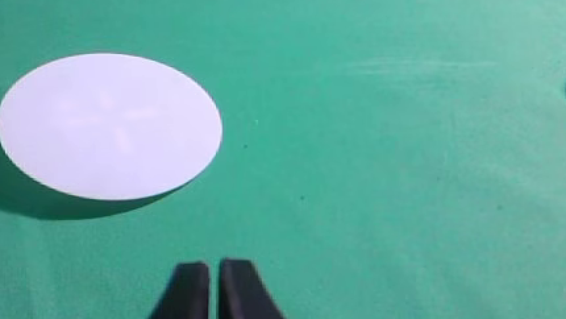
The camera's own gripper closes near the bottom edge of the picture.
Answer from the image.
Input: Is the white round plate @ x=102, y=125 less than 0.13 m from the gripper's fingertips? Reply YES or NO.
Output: NO
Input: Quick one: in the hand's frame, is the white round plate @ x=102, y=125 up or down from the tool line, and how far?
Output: down: 0.043 m
